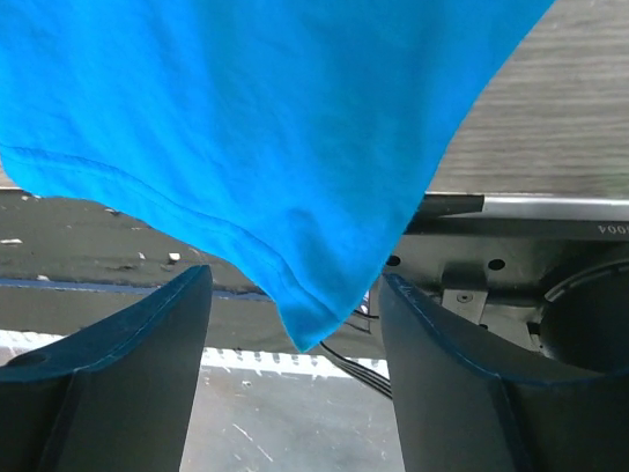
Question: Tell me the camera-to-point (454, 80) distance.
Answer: Approx. 13.8 centimeters

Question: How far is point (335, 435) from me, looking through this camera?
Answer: Approx. 31.6 centimeters

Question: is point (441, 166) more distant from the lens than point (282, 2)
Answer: Yes

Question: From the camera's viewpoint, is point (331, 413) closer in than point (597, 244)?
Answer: No

